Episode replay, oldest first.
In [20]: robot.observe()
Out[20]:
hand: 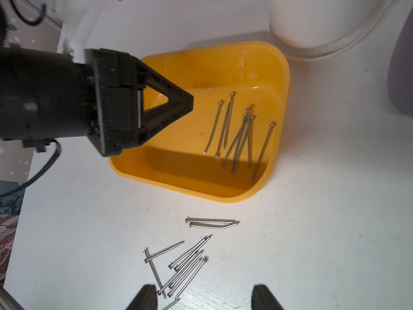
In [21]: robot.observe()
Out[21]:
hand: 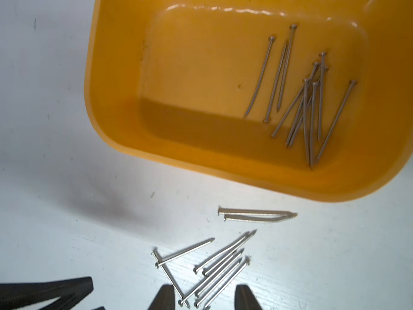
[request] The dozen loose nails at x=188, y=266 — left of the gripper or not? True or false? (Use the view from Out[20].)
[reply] true
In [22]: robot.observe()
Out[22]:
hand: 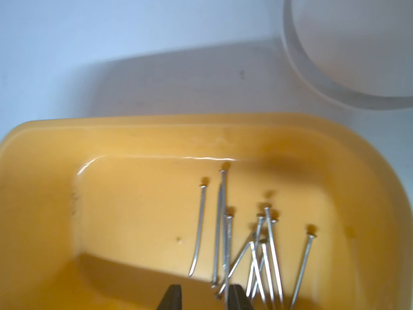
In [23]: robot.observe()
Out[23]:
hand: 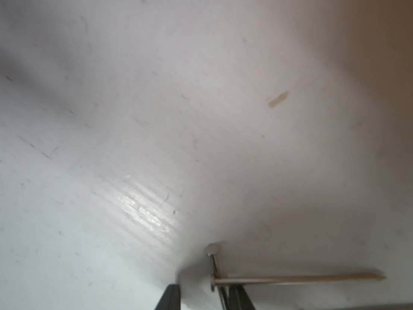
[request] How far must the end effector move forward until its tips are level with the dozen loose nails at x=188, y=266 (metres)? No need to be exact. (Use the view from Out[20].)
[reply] 0.14
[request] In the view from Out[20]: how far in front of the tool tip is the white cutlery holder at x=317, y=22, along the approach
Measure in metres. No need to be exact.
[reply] 0.18
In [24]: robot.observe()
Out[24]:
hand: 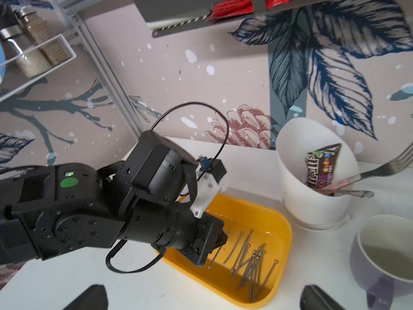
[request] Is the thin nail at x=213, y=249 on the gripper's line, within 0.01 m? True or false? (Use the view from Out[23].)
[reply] false
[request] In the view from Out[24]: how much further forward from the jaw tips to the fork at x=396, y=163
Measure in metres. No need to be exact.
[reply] 0.20
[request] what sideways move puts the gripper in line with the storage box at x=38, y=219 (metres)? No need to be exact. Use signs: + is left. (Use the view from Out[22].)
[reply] 0.14
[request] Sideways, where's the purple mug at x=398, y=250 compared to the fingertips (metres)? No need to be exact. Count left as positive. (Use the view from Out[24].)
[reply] -0.28
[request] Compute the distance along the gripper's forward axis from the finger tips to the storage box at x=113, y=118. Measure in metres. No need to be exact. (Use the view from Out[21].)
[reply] 0.13
